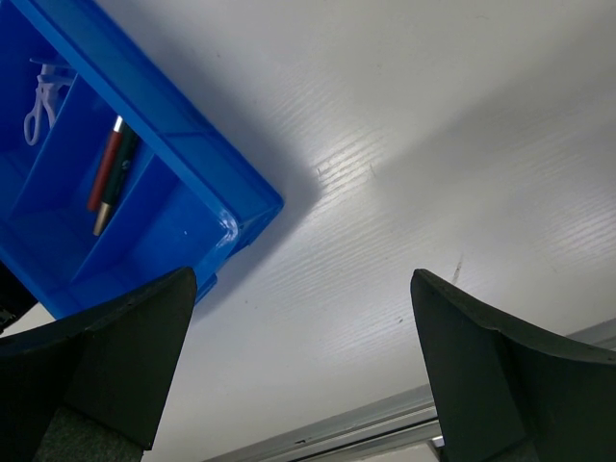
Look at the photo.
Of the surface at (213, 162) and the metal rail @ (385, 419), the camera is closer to the surface at (213, 162).
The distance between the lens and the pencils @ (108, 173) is 34 centimeters.
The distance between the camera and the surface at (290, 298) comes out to 33 centimeters.
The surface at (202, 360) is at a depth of 39 centimeters.
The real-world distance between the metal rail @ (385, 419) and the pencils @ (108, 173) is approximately 34 centimeters.
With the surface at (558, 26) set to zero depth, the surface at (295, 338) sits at 12 centimeters.
